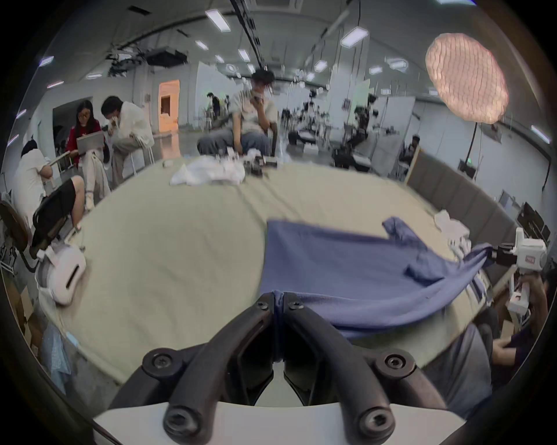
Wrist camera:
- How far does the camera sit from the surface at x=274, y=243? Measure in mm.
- 418 millimetres
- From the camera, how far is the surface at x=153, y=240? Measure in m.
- 0.364 metres
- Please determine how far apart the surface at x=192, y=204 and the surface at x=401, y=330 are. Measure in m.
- 0.712 metres
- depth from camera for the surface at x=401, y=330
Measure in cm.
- 25.5 centimetres
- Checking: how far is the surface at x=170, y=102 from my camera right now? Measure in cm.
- 457.1 centimetres
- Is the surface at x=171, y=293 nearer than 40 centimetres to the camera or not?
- yes
